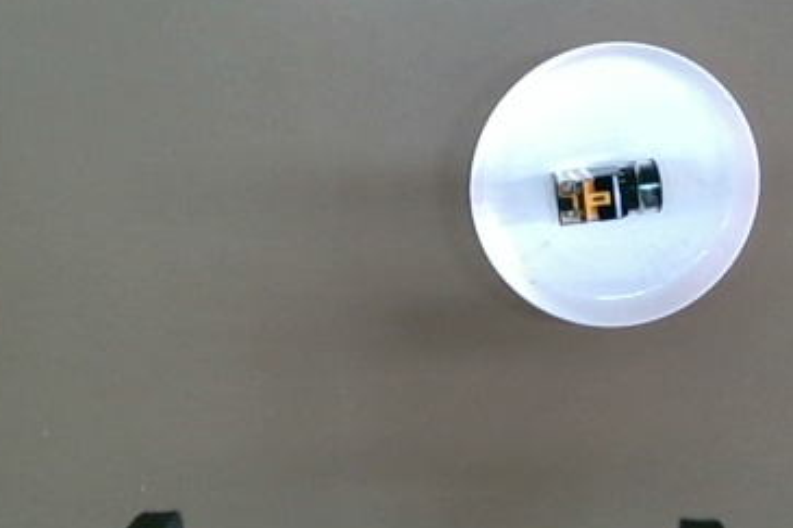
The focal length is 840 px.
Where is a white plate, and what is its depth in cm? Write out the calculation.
Location: (611, 101)
Opposite edges: (512, 286), (715, 84)
Span in the image = √((715 - 512)² + (286 - 84)²) = 286 px
True span ≈ 18.4 cm
Distance = focal length · true span / span in the image = 840 · 18.4 / 286 = 54.0 cm
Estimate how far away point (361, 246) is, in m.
0.567
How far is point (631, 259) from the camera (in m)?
0.568
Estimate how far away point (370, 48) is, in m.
0.537
